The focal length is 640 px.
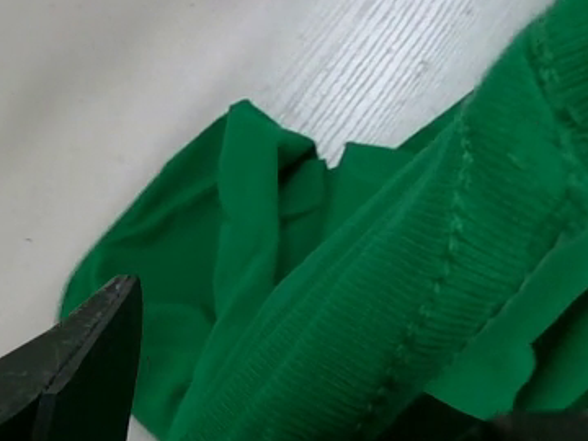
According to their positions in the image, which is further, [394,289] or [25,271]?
[25,271]

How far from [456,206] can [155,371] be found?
0.917ft

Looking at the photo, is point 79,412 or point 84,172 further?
point 84,172

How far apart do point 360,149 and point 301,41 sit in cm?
6.9

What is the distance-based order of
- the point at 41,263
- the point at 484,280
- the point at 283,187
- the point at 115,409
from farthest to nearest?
the point at 41,263
the point at 283,187
the point at 115,409
the point at 484,280

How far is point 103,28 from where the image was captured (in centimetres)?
36.7

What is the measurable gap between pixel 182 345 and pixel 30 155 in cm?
14.6

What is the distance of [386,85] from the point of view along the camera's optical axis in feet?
1.125

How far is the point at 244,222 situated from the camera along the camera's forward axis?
12.30 inches

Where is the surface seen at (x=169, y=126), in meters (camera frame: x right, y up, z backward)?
(-0.070, 0.053, -0.355)

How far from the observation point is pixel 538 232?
2.96 inches

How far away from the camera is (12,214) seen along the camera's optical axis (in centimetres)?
36.0

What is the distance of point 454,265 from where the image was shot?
0.245 ft

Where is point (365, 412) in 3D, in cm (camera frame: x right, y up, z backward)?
(0.8, -2.3, -7.7)

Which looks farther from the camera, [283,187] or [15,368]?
[283,187]

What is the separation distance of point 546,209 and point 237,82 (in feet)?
0.963

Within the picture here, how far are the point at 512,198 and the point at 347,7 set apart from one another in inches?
11.73

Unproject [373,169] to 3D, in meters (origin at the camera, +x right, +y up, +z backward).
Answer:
(0.040, 0.026, -0.332)

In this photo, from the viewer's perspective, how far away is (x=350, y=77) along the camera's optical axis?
13.61 inches

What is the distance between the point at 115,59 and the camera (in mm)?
364

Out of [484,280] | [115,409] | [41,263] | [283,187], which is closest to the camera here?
[484,280]

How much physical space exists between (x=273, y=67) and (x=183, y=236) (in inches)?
4.09

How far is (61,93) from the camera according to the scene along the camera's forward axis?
1.198 feet
